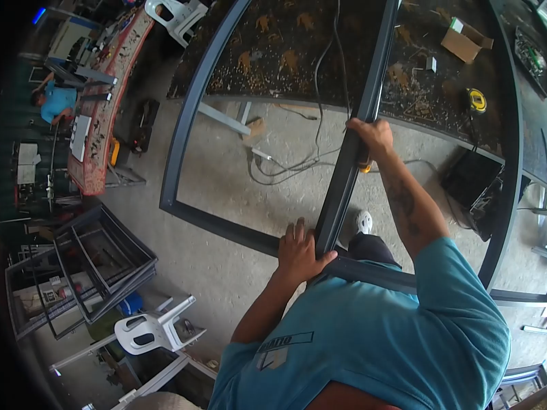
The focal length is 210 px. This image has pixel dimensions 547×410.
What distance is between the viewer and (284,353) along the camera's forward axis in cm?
22.4

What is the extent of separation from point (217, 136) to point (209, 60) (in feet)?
3.11

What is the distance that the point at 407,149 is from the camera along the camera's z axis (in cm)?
103.9

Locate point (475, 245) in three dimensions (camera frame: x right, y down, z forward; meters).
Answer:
(1.332, 0.290, 0.905)

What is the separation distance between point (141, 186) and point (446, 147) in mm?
2558

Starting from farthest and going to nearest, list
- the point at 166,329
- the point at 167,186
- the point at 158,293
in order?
the point at 158,293 > the point at 166,329 > the point at 167,186

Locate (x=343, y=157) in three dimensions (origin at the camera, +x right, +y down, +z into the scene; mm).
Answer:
(158, -109, 455)

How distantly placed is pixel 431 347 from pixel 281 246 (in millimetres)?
373

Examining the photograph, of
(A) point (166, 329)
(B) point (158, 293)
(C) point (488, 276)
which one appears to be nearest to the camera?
(C) point (488, 276)

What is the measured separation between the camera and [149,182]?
1.80 metres

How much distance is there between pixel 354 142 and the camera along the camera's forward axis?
435mm

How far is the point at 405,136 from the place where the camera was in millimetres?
1034

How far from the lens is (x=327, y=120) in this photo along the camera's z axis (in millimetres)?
1223

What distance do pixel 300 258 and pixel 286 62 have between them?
0.56 m

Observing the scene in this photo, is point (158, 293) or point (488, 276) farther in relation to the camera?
point (158, 293)

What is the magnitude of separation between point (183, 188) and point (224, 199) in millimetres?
431

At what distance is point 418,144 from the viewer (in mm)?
997

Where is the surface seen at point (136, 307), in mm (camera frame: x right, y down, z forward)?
(-1758, 1237, 1972)

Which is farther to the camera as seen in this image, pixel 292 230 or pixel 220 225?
pixel 220 225

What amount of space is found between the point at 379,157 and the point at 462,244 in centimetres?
120.6

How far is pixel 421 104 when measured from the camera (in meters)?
0.41

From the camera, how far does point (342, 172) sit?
1.457ft

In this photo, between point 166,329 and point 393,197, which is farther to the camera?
point 166,329
